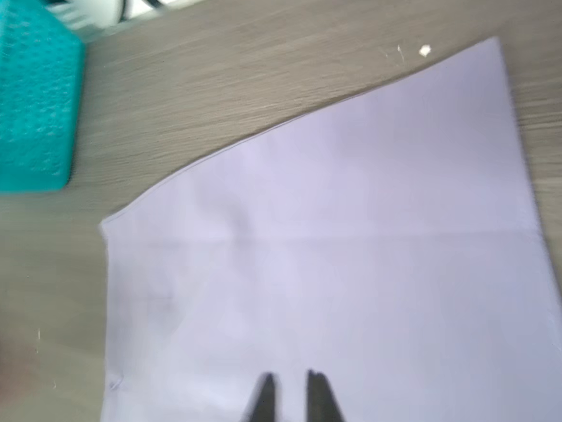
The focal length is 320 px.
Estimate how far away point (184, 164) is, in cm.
33.9
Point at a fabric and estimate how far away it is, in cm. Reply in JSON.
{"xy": [340, 250], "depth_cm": 25.1}
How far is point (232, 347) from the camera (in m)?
0.283
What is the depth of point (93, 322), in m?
0.371
